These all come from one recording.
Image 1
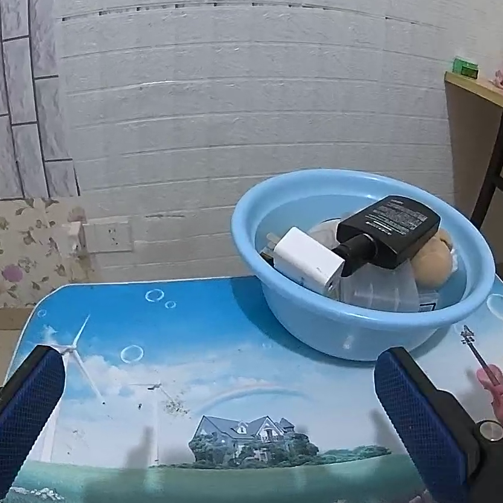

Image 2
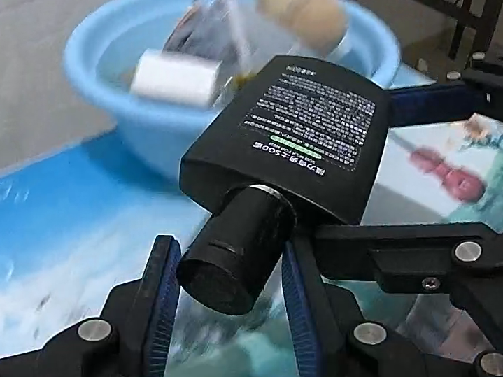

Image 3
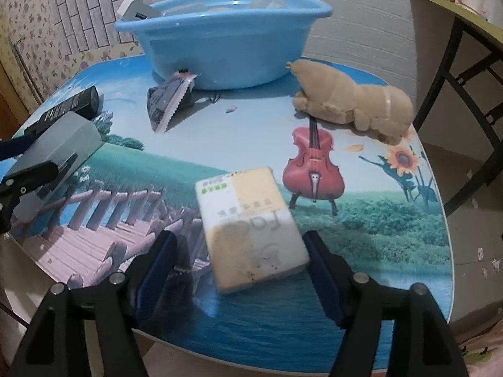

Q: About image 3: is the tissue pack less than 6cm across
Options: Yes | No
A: Yes
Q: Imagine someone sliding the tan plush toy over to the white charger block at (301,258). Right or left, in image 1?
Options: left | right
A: left
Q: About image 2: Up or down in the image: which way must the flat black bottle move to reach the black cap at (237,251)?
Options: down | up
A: down
